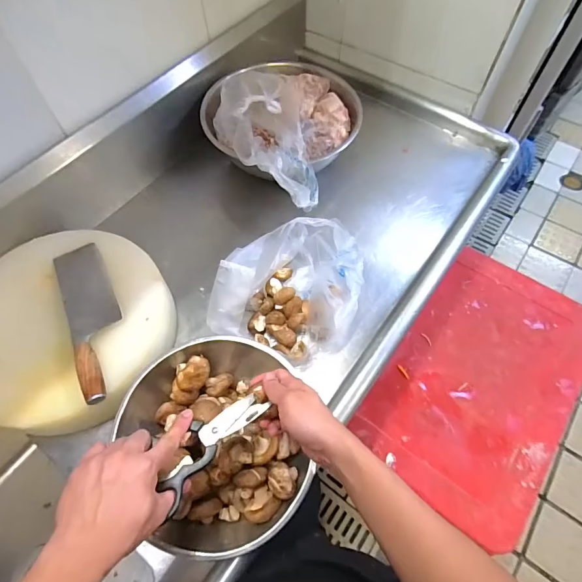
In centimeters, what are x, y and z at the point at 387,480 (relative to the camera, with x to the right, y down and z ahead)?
(9.8, 19.4, 39.0)

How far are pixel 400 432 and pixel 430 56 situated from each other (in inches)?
35.33

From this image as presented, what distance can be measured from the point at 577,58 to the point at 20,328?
1.95 metres

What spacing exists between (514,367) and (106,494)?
905mm

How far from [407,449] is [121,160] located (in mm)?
877

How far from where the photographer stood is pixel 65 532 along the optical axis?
329 millimetres

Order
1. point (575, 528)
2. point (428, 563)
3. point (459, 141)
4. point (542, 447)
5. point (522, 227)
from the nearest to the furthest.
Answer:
point (428, 563)
point (542, 447)
point (459, 141)
point (575, 528)
point (522, 227)

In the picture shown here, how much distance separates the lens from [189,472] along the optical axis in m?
0.42

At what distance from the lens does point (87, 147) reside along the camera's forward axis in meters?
0.74

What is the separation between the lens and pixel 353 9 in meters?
0.95

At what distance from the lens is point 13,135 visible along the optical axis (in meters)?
0.66

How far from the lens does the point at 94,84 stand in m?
0.73

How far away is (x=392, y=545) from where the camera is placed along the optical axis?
1.261 ft

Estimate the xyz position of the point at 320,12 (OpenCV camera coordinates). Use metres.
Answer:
(0.077, -0.725, 0.994)

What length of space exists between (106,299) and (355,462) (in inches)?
19.03

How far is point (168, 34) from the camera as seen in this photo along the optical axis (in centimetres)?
79.2

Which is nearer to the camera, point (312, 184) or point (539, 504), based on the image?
point (312, 184)

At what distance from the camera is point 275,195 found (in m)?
0.96

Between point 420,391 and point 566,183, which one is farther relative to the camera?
point 566,183

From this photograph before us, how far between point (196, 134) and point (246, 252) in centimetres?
39.0

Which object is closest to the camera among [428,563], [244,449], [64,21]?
[428,563]

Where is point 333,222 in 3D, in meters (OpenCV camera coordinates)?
(0.079, -0.126, 0.707)
